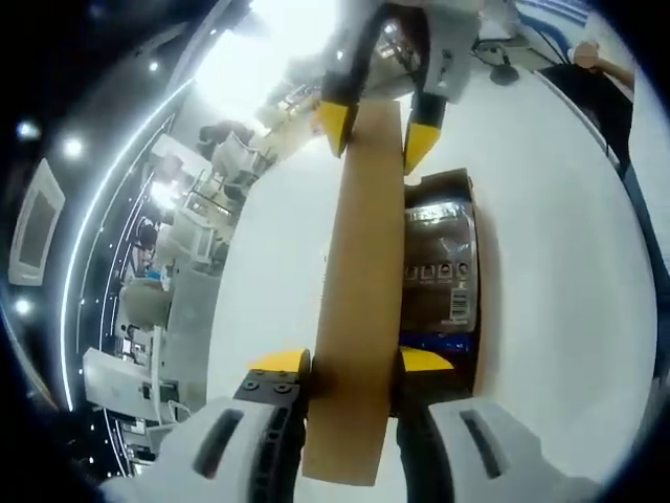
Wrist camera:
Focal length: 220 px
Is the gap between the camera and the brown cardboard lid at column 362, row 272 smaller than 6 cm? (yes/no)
No.

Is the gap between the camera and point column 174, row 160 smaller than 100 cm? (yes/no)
No.

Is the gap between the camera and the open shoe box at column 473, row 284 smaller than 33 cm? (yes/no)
Yes.

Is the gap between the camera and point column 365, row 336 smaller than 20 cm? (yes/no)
Yes.

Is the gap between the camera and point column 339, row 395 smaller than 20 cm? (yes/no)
Yes.

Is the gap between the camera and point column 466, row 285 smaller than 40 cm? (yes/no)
Yes.

